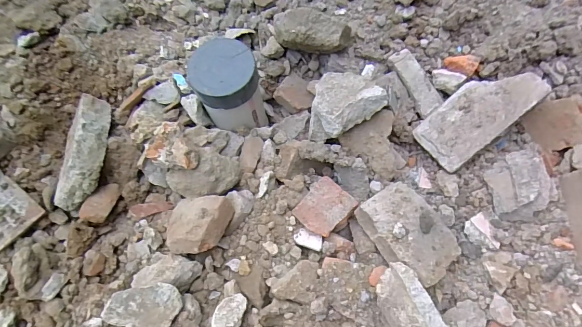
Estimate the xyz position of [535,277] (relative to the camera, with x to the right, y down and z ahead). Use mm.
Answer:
(391, 182, 580)

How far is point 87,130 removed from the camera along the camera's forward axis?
0.62 meters

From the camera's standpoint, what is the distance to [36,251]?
579mm

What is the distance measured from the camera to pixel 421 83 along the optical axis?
70.4 cm

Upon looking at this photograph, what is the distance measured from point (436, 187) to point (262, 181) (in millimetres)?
326

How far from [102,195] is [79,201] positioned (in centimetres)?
3.4

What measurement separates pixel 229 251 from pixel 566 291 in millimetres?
547

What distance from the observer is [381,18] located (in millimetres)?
736

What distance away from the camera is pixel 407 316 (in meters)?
0.55

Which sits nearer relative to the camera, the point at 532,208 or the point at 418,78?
the point at 532,208

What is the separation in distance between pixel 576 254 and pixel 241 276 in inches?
21.42

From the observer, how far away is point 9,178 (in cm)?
64.4

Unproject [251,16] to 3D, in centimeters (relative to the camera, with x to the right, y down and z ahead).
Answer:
(-9.1, -33.8, 83.2)

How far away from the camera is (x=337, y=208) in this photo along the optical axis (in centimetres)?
65.4

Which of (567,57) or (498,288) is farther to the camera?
(567,57)

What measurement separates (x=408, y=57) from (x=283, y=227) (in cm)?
40.2

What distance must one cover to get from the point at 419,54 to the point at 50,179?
740mm

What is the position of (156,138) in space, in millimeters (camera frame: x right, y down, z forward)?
(-225, -41, 604)

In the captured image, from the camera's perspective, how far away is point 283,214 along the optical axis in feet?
2.21

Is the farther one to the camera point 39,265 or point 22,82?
point 22,82

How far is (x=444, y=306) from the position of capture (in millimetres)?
594
